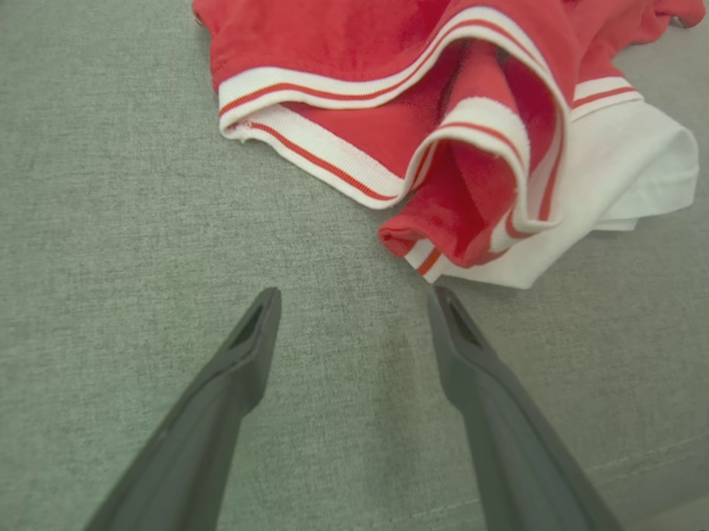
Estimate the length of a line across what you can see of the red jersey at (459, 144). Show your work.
Actual size: about 17.4 cm
Endpoints: (266, 144), (696, 144)
Size in the image = 696 - 266 = 430 px
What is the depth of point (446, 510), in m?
0.116
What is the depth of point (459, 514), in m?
0.116
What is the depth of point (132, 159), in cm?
14.1
